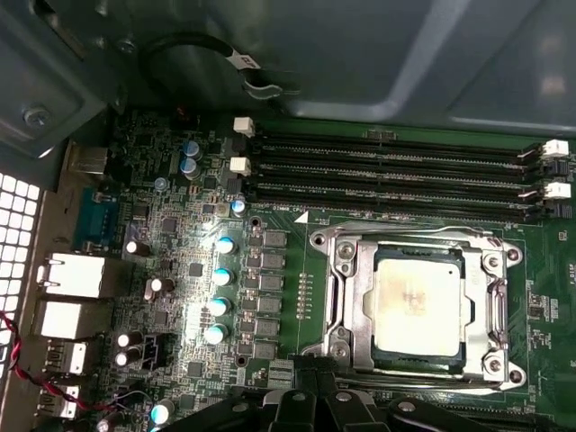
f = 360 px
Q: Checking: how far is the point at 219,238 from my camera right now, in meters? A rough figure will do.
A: 0.18 meters
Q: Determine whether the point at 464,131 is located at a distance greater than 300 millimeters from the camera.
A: no
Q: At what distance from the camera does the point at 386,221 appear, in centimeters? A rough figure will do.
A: 18 centimeters
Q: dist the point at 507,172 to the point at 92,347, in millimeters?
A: 214 millimeters
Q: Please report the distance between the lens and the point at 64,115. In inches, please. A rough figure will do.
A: 5 inches
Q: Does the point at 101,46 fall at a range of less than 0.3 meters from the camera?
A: yes
